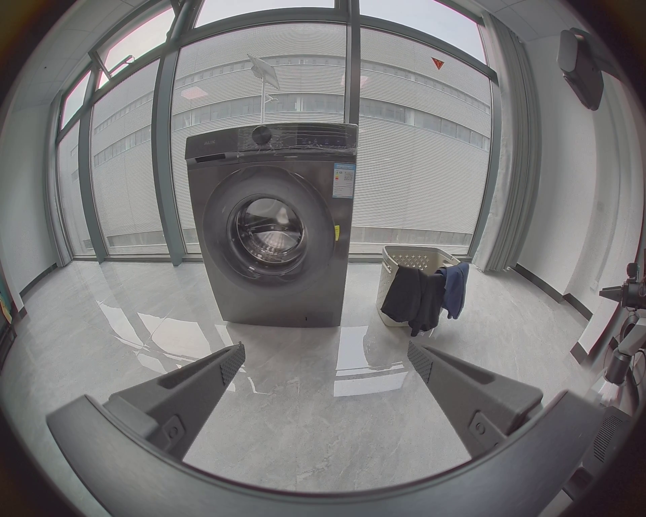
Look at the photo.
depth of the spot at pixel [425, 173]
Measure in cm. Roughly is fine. 125 centimetres.
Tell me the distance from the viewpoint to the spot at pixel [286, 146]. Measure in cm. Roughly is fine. 47 centimetres.
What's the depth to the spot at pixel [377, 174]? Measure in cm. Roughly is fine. 125 centimetres.
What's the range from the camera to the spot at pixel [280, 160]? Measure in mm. 489 millimetres.
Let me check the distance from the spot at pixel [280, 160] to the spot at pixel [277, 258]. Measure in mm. 348 millimetres.
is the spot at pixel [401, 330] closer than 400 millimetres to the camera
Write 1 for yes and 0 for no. 0
